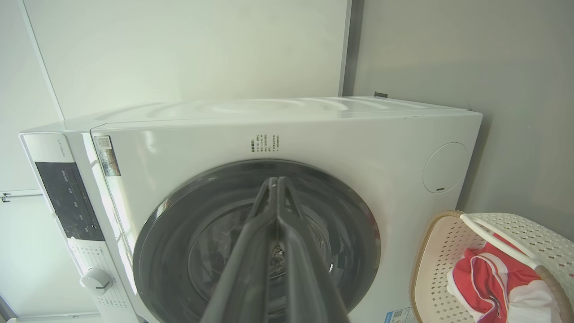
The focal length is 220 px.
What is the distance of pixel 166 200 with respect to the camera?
0.392 metres

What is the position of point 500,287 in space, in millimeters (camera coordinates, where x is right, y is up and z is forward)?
(361, -183, 362)

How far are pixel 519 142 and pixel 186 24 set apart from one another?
1015 mm

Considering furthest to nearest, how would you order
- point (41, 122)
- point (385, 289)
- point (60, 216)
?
point (41, 122)
point (385, 289)
point (60, 216)

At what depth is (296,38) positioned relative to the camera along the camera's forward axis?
0.870 meters

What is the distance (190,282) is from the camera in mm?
484

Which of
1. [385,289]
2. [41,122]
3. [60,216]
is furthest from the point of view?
[41,122]

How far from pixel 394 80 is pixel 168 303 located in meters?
0.910

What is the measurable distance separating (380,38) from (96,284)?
1.112 meters

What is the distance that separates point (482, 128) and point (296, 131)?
0.414 metres

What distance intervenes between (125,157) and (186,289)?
0.305 m

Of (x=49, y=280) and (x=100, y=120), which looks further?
(x=49, y=280)

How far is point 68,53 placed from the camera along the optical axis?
741 millimetres

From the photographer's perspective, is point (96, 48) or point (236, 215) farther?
point (96, 48)

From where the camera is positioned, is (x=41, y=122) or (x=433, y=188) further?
(x=41, y=122)

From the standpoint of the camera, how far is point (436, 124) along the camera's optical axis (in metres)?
0.433

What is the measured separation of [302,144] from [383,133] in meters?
0.158

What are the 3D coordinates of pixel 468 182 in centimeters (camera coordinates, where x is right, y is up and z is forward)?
(42.1, -0.7, 51.0)

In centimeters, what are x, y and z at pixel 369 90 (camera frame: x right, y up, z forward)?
(32.7, 36.1, 89.4)

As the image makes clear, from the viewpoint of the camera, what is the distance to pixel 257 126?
382 millimetres

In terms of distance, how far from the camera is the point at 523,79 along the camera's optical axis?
15.03 inches

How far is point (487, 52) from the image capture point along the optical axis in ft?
1.460

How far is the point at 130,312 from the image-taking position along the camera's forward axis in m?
0.498
